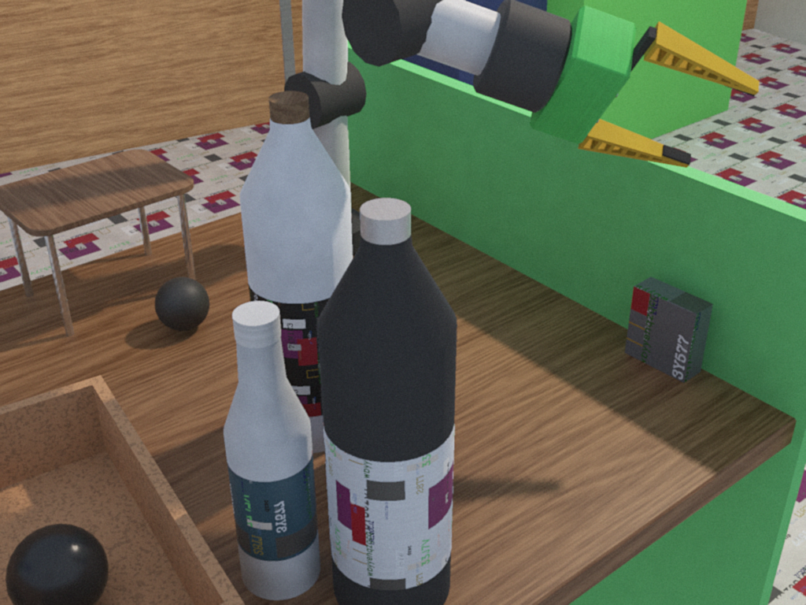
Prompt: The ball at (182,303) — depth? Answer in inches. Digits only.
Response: 40

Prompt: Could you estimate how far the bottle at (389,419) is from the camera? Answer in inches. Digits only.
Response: 24

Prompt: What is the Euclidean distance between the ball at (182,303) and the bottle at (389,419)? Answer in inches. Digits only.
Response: 18

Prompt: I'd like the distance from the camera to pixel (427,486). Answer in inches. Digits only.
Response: 25

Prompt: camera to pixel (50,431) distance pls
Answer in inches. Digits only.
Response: 33

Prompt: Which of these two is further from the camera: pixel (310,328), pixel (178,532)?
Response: pixel (310,328)

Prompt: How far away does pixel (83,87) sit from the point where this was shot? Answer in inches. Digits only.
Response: 114

